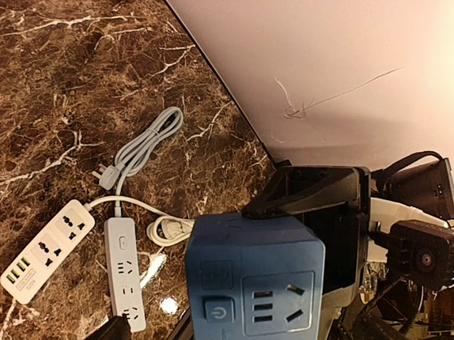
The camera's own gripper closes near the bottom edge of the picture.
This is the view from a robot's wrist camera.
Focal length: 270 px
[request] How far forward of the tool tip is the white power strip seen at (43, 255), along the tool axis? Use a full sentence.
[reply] The forward distance from the fingertips along the approach axis to the white power strip seen at (43, 255) is 0.156m.
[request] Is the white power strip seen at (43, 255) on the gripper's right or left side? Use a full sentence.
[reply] For alignment with the white power strip seen at (43, 255), the direction of travel is left.
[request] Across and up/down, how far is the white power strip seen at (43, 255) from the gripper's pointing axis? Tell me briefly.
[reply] The gripper should go 0.254m left and 0.100m down.
